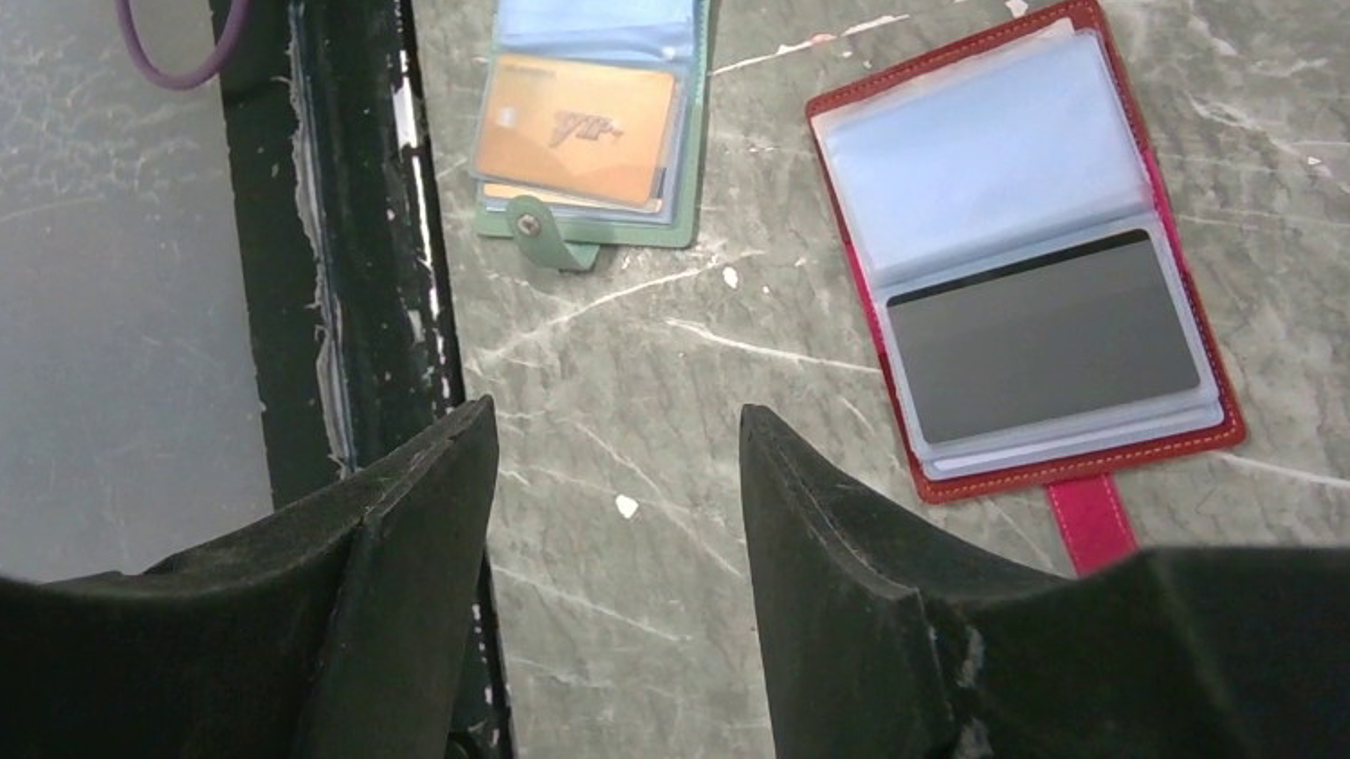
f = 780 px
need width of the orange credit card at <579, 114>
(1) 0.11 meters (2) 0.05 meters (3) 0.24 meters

(2)

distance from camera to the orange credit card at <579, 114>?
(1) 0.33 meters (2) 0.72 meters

(1)

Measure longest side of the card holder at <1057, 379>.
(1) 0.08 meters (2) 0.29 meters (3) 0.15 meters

(3)

